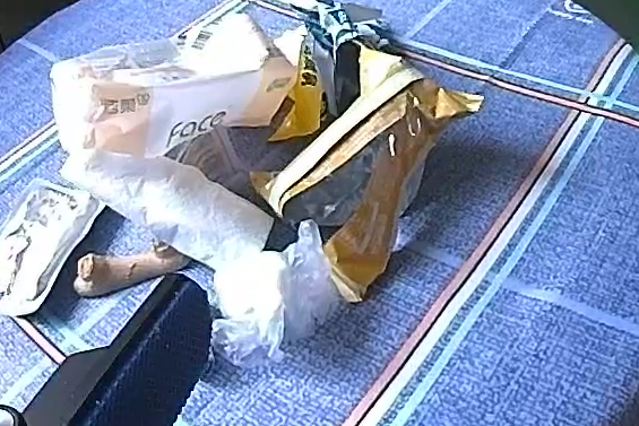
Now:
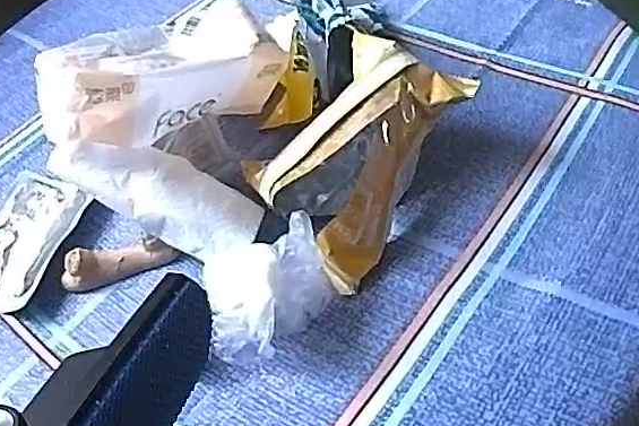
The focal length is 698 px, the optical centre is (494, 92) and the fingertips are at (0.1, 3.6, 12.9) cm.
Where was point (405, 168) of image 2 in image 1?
[410, 180]
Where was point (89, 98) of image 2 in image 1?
[105, 109]
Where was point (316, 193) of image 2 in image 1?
[323, 203]
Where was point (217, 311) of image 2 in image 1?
[226, 315]
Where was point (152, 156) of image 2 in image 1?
[164, 165]
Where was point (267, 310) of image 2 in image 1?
[277, 316]
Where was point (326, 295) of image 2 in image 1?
[333, 301]
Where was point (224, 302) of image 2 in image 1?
[234, 307]
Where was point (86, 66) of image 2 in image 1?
[101, 77]
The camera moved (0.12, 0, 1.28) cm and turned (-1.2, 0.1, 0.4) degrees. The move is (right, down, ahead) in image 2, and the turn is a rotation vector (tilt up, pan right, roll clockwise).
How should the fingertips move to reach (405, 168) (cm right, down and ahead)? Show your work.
Match in image 1: (410, 180)
Lens distortion: small
Corrected for the turn = (410, 180) rotated by (1.2, -0.1, -0.4) degrees = (410, 166)
Shift in x = 410 − 405 = 5 px, too small to triangulate
Depth ≈ 37.4 cm
Right of the camera = (x − centre x) × depth ÷ focal length = (405 − 494) × 37.4 ÷ 698 = -4.8 cm
Down from the camera = (y − centre y) × depth ÷ focal length = (168 − 92) × 37.4 ÷ 698 = 4.1 cm
From the fingertips = (right, down, depth) − fingertips = (-4.8, 4.1, 37.4) − (0.1, 3.6, 12.9) = (-4.9, 0.5, 24.5) cm
Between the fingers? no
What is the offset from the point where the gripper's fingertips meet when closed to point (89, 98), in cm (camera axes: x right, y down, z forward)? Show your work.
Match in image 1: (105, 109)
Lens distortion: too large to triangulate
Depth ≈ 29.8 cm
Right of the camera ≈ -19.7 cm
Down from the camera ≈ 0.3 cm
From the fingertips = (right, down, depth) − fingertips = (-19.7, 0.3, 29.8) − (0.1, 3.6, 12.9) = (-19.8, -3.3, 16.9) cm
Between the fingers? no
